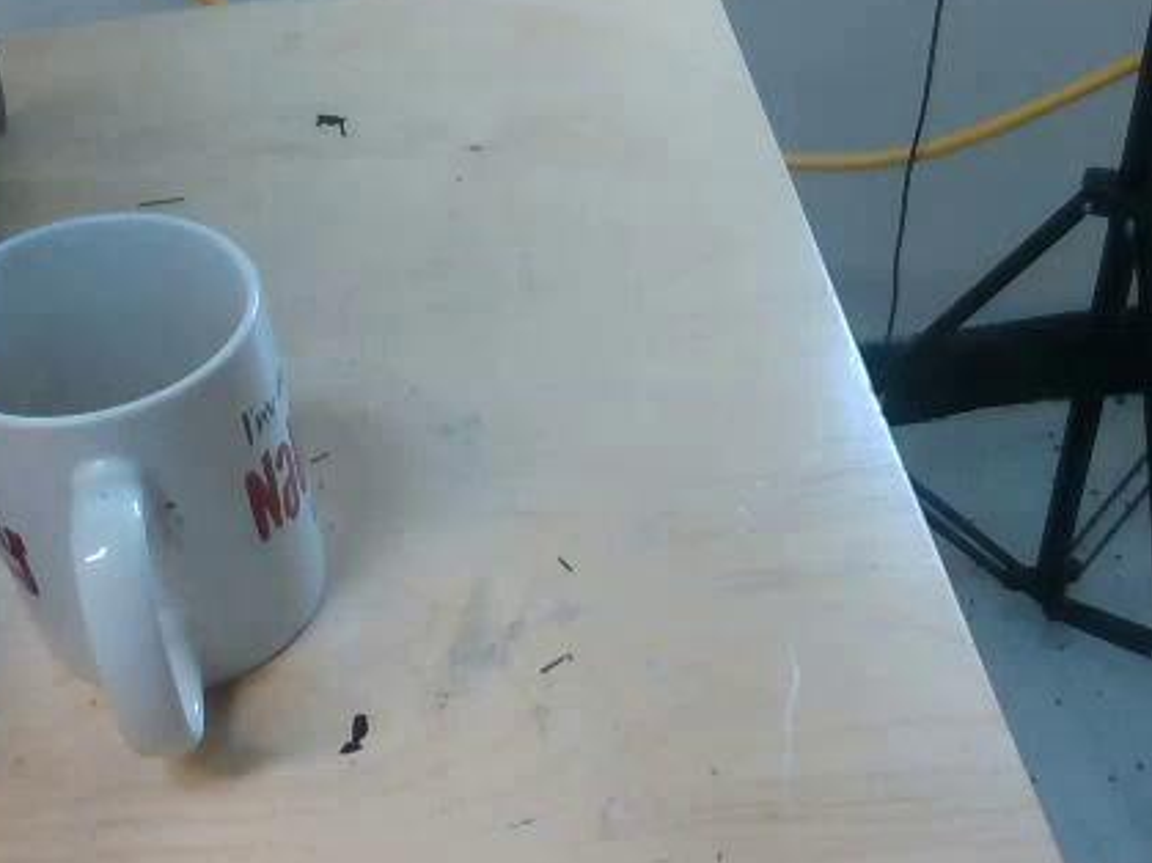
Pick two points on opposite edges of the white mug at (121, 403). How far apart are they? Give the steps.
Physical size ≈ 12.3 cm
Endpoints: (46, 226), (236, 674)
Size in the image = √((236 - 46)² + (674 - 226)²) = 487 px
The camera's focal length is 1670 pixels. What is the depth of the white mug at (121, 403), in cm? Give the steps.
Distance = focal length · physical size / size in the image = 1670 · 12.3 / 487 = 42.2 cm
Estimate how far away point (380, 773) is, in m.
0.425
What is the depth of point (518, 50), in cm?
66.4
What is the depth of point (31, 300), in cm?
43.0
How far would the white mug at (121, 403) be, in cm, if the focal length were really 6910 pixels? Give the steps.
Distance = focal length · physical size / size in the image = 6910 · 12.3 / 487 = 174.5 cm
